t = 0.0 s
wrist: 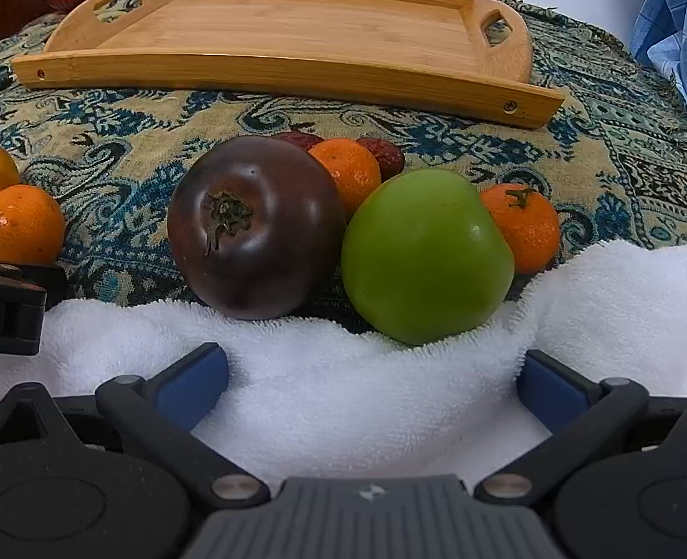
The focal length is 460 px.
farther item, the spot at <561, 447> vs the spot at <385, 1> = The spot at <385, 1>.
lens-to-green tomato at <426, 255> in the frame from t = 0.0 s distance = 13.5 cm.
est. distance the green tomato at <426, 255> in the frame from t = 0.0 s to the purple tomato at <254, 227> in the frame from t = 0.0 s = 5.4 cm.
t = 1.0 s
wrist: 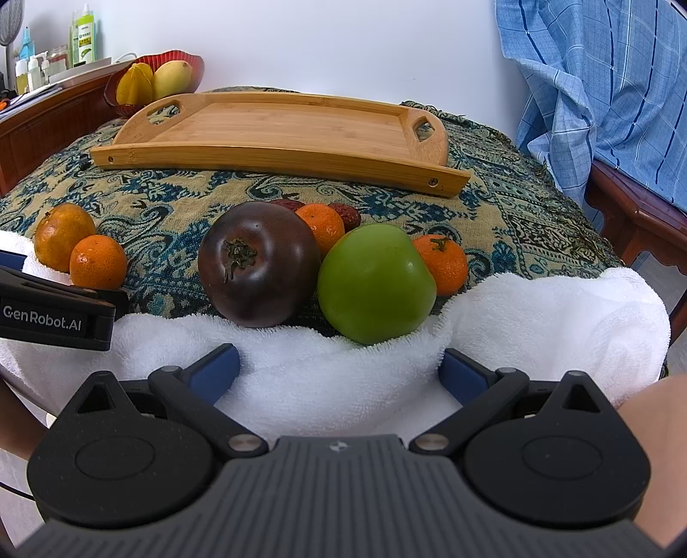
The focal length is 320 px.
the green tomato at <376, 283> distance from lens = 13.7 cm.
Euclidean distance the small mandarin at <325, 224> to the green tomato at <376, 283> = 6.5 cm.
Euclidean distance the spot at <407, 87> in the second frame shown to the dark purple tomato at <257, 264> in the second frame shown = 70.9 cm.
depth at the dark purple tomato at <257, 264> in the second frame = 14.4 cm.
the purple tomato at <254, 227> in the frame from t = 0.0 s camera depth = 14.5 cm.
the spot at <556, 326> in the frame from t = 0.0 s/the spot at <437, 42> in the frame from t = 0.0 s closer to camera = The spot at <556, 326> in the frame from t = 0.0 s.
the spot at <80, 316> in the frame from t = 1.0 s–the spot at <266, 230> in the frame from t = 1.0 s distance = 9.2 cm.
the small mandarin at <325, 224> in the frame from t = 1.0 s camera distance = 18.8 cm.
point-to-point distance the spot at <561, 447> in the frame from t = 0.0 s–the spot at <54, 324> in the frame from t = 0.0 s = 16.4 cm.
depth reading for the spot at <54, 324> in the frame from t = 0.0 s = 14.9 cm.
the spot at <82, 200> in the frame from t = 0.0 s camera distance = 20.4 cm.
